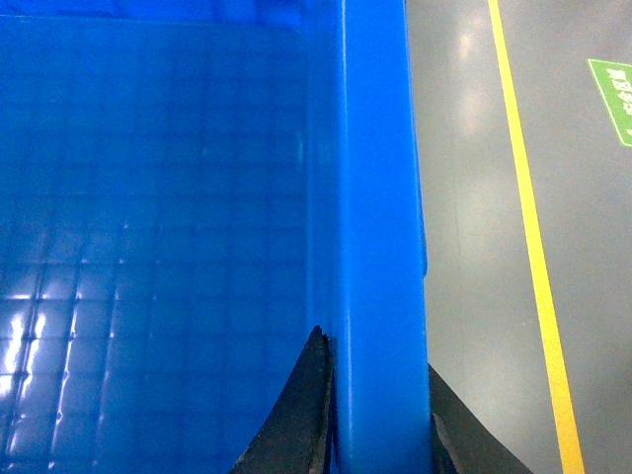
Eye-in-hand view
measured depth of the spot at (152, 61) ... 0.26 meters.
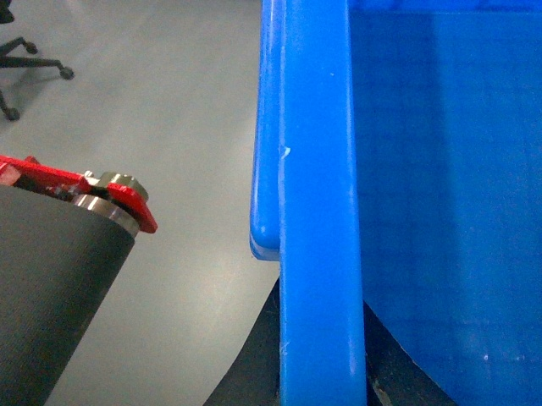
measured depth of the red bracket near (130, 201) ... 0.42 meters.
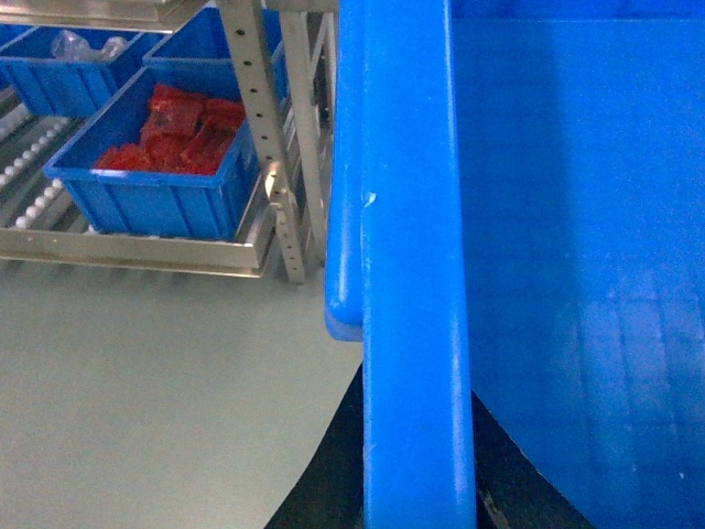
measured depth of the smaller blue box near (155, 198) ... 0.87 meters.
